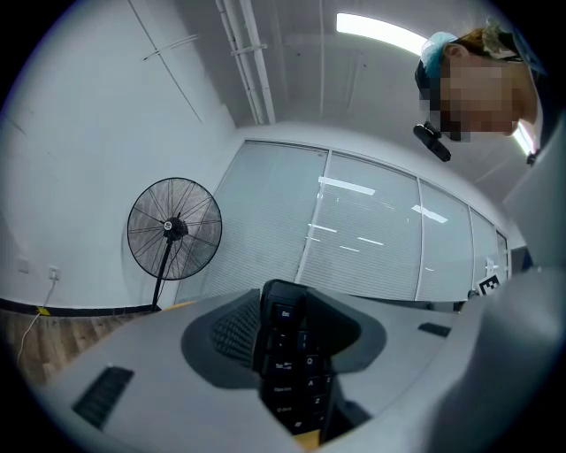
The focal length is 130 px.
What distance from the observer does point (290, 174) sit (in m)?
1.097

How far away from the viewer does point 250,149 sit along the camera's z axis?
1.210m

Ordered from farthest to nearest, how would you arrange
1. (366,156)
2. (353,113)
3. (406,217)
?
(353,113) → (366,156) → (406,217)

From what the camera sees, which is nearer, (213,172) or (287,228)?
(287,228)

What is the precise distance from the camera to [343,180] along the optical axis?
1043 millimetres

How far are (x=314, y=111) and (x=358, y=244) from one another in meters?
1.588

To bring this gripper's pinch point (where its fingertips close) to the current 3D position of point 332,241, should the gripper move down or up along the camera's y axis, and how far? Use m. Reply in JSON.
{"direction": "down", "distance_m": 0.062}

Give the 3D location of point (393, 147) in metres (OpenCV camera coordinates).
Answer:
(1.225, -0.879, 1.100)

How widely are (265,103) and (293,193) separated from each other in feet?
4.354

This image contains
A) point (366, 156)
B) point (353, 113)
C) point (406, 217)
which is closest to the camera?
point (406, 217)

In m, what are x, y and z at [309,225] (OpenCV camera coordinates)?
(0.188, -0.008, 0.979)

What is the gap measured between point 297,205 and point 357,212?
48.1cm

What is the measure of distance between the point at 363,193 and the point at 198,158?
4.569 feet

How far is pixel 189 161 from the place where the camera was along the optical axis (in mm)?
834

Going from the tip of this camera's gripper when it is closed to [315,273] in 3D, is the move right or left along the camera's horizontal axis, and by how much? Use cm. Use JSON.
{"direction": "right", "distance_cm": 21.3}

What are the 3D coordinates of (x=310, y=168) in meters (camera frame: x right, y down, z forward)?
(0.236, -0.505, 1.098)

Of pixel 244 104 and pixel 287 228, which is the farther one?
pixel 244 104

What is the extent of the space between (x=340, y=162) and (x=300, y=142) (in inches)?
16.75

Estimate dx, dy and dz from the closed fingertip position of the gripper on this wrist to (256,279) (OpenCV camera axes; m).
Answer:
(-0.208, 0.328, 0.801)

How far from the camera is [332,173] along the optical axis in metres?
1.064

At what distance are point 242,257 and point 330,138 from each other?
138.4cm

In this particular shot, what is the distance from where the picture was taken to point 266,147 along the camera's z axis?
1.198 m

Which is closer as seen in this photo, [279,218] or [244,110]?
[279,218]

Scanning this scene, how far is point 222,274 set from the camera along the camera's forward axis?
0.933m

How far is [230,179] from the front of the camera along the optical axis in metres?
1.143

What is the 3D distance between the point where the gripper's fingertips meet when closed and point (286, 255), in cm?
84.3

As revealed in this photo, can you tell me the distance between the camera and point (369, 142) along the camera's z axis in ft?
3.716
